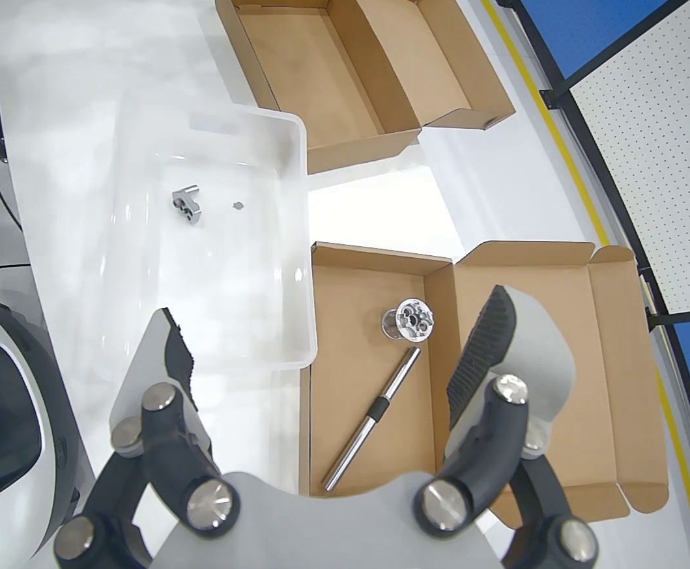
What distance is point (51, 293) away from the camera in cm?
31.8

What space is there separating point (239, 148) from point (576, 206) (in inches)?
76.61

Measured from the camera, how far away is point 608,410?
0.416 metres

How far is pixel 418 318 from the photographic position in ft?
1.395

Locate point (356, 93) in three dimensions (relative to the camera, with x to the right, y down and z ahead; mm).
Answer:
(18, -337, 536)

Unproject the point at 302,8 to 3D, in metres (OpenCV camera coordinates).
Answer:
(-0.079, -0.502, 0.530)

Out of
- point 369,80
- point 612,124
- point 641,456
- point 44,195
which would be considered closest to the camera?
point 44,195

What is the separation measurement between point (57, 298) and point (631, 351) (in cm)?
72.3

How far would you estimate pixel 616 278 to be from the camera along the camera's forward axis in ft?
1.442

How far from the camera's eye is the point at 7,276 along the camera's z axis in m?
0.803

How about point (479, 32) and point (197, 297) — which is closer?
point (197, 297)

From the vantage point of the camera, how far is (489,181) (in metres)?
1.470

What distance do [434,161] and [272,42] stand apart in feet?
3.350

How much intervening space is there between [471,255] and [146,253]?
0.418 metres

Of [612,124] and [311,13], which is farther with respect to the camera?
[612,124]

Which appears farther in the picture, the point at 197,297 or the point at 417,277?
the point at 417,277

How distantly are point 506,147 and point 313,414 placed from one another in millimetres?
1703

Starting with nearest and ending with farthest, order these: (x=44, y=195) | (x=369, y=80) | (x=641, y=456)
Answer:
(x=44, y=195), (x=641, y=456), (x=369, y=80)

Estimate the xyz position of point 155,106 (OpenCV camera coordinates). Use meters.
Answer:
(-0.220, -0.203, 0.339)

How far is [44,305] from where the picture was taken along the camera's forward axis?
0.314 metres

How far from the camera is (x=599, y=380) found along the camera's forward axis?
0.425 meters

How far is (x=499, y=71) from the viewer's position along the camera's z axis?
1.678 meters

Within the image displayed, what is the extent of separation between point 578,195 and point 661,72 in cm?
68.1
